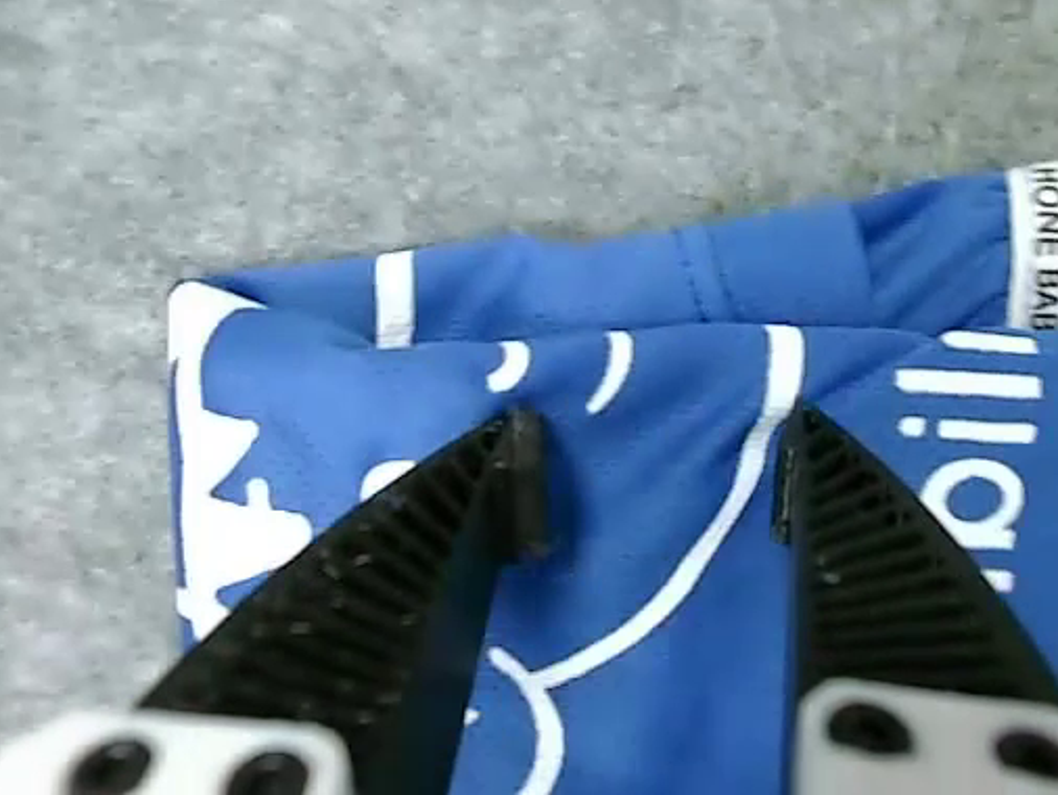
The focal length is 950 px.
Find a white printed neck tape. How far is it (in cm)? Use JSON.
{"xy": [1050, 239], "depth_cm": 13.3}
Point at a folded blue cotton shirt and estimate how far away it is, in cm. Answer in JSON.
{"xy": [935, 480], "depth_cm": 12.8}
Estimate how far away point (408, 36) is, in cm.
14.1
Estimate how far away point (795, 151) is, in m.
0.14
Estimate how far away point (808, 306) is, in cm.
13.2
